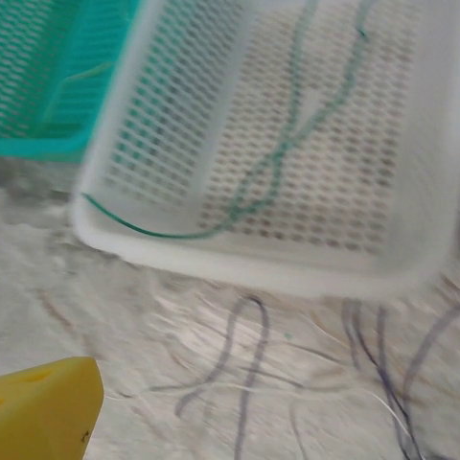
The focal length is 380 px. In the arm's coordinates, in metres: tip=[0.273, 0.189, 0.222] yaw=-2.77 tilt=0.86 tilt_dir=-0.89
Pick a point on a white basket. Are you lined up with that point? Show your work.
White basket: at (359, 222)
Spot straight below the gripper: (378, 370)
Offset right in the picture ~ -0.002 m
Offset up in the picture ~ 0.113 m
Picture right, in the arm's axes = (cos(yaw), sin(yaw)) = (cos(-2.77), sin(-2.77)) = (-0.932, -0.363)
Picture up, in the arm's axes = (-sin(yaw), cos(yaw)) = (0.363, -0.932)
Move = offset right * picture right + offset up * picture up = -0.002 * (-0.932, -0.363) + 0.113 * (0.363, -0.932) = (0.043, -0.105) m
New position = tip + move = (0.273, 0.189) + (0.043, -0.105) = (0.316, 0.084) m
Distance to move = sqrt(0.043**2 + (-0.105)**2) = 0.113 m
Lined up (within 0.02 m)? 0.113 >= 0.02, so no
